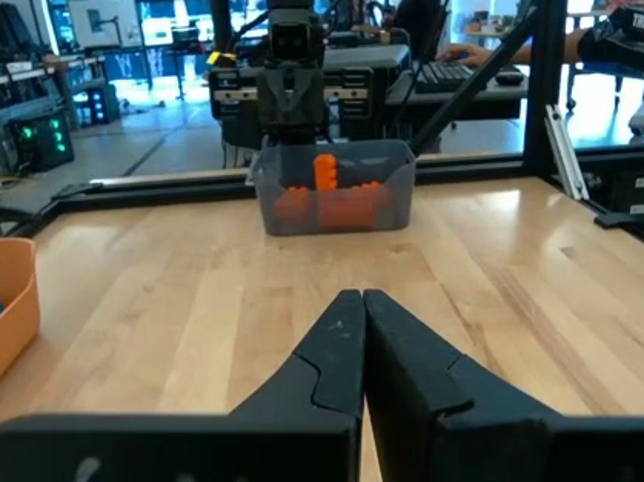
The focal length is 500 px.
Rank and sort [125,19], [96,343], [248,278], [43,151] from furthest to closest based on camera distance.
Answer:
[125,19] > [43,151] > [248,278] > [96,343]

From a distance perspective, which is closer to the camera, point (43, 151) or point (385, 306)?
point (385, 306)

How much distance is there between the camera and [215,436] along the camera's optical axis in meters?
0.035

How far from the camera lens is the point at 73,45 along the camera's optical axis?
4263mm

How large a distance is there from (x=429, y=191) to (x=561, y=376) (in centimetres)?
41.2

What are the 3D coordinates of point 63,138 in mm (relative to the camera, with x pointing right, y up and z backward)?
(-2087, 826, -3958)

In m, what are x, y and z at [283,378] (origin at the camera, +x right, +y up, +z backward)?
(-0.005, -0.019, -0.069)

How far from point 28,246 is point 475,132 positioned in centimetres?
95.4

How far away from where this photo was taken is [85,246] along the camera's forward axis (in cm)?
61.1

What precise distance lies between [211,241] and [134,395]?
271 mm

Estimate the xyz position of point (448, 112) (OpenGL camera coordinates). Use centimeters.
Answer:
(18.2, 18.6, -72.1)

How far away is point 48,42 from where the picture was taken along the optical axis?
13.617ft

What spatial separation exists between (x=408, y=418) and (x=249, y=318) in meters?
0.379

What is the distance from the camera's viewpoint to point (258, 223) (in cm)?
64.7

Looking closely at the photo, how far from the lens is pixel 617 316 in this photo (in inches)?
16.00

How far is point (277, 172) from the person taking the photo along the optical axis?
606 millimetres

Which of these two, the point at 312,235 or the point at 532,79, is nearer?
the point at 312,235

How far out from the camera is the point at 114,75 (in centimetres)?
451.5

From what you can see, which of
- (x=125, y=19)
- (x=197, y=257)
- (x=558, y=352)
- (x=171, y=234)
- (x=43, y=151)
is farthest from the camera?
(x=125, y=19)

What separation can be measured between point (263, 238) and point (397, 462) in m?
0.533

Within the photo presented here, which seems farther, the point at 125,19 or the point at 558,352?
the point at 125,19

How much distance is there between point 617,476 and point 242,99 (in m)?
0.564

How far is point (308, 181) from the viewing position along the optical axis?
2.175 ft
